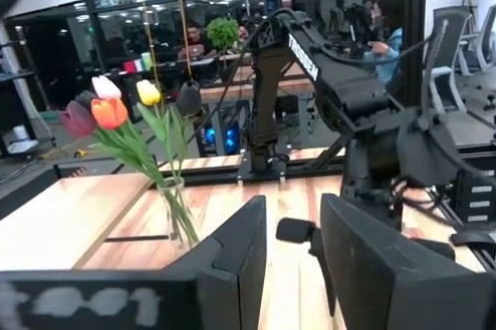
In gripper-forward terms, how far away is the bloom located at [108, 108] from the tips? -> 323 millimetres
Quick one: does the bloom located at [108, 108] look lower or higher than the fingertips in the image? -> higher
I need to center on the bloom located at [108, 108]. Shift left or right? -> left
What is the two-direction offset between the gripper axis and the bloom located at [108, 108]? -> 219 millimetres left, 36 millimetres down
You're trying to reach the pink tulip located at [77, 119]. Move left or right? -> left
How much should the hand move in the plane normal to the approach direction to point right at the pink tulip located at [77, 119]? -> 260 millimetres left, 50 millimetres down
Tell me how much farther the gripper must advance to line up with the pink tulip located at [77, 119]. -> 318 millimetres
